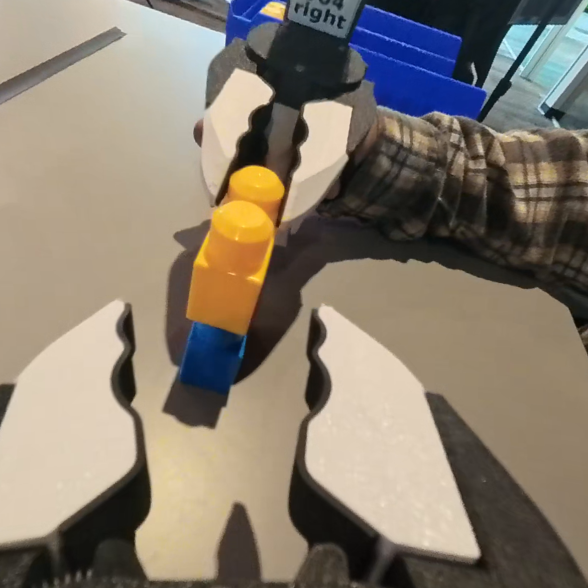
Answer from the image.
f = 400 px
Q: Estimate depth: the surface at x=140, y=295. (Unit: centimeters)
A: 26.7 cm
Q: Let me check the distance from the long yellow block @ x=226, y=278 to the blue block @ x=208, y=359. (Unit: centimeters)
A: 6.1 cm
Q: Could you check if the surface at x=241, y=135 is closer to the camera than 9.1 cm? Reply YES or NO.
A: NO
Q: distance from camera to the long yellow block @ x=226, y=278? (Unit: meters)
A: 0.173 m
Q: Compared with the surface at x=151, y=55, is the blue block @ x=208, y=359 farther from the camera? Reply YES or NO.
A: NO
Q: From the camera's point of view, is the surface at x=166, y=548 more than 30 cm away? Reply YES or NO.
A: NO
